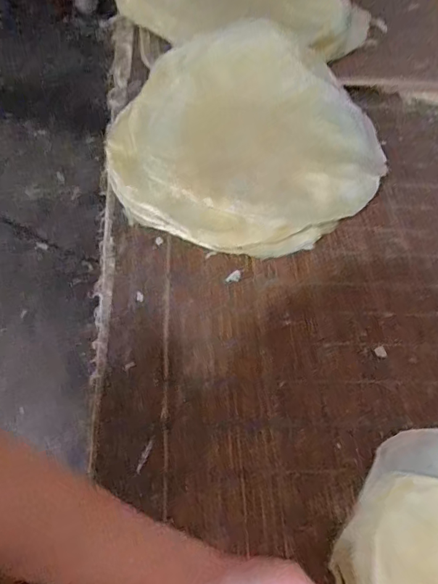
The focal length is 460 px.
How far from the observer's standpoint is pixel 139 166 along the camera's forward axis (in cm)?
64.8

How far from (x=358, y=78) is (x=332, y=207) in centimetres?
32.4

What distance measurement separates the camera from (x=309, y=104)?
728 mm

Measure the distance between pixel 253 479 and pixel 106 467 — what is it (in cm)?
14.5

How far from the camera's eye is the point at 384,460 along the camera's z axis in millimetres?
451

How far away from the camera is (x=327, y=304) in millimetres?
573

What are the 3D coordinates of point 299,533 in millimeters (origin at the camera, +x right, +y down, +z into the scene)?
(74, 222, 419)

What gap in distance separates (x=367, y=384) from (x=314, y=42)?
571 millimetres

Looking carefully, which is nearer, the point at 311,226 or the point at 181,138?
the point at 311,226

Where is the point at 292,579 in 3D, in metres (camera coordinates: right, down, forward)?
(0.049, 0.191, 0.303)

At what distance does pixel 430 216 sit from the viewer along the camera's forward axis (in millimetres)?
678

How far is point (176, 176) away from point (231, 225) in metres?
0.13

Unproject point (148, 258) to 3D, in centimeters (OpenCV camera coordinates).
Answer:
(-9.0, -4.3, 57.8)

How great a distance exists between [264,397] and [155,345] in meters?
0.14

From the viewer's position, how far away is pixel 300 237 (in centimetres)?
61.1

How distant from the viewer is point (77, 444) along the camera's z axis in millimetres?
458

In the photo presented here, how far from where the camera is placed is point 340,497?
442 mm

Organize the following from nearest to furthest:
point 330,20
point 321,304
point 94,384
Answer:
1. point 94,384
2. point 321,304
3. point 330,20

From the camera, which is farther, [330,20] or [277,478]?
[330,20]

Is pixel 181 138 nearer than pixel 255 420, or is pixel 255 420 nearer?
pixel 255 420

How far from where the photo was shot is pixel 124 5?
0.80 m

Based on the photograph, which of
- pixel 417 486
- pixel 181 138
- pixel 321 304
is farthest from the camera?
pixel 181 138

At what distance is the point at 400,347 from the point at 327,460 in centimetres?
17.1
